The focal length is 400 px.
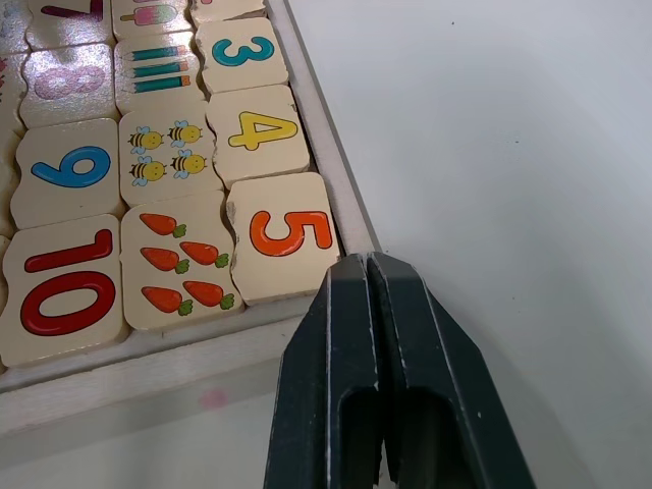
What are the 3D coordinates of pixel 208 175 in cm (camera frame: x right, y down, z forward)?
(-3.4, -1.9, 11.5)

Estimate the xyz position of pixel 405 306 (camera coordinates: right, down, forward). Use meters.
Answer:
(0.015, 0.012, 0.075)

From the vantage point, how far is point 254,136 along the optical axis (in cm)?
12.0

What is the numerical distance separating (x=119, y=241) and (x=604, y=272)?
0.131 metres

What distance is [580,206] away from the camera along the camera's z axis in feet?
0.383

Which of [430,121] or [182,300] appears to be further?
[430,121]

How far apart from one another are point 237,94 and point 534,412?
0.123m

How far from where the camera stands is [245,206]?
0.110 meters

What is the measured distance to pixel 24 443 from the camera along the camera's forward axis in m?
0.085

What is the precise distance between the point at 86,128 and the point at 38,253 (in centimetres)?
4.3

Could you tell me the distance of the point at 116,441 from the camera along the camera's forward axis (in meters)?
0.086

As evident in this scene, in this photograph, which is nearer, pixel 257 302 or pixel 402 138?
pixel 257 302

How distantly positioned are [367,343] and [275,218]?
0.174ft

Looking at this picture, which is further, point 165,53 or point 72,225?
point 165,53

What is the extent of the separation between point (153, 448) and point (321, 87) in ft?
0.379

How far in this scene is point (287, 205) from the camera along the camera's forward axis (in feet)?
0.363

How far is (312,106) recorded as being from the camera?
0.429 ft

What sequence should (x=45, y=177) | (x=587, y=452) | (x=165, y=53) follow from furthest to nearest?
1. (x=165, y=53)
2. (x=45, y=177)
3. (x=587, y=452)

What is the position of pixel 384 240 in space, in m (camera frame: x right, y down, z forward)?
(0.016, 0.000, 0.109)

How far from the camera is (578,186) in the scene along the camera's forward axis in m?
0.120

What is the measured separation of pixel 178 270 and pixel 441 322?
65 millimetres

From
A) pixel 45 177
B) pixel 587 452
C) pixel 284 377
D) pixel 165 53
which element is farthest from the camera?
pixel 165 53

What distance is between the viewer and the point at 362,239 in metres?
0.109
